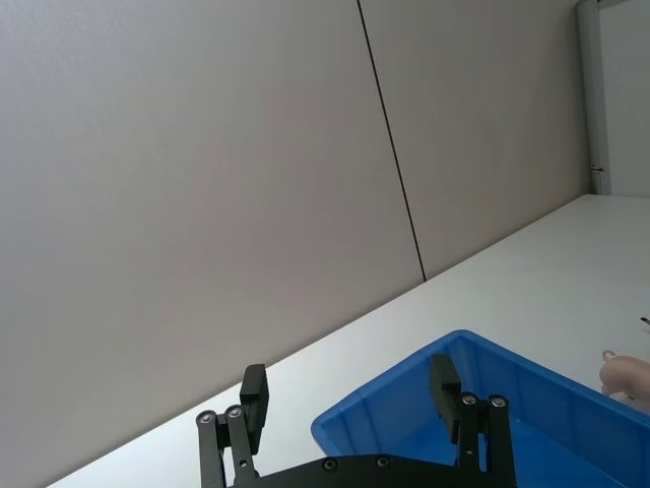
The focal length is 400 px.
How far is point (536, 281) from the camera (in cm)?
56.1
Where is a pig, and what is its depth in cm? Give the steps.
Location: (624, 373)
Edges: (623, 392), (630, 357)
Size in pixels = sqrt((630 - 623)^2 + (392 - 357)^2) = 36 px
Actual size: about 3.0 cm
Depth = focal length * actual size / size in pixels = 400 * 3.0 / 36 = 33.3 cm
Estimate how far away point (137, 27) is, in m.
0.424
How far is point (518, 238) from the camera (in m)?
0.698
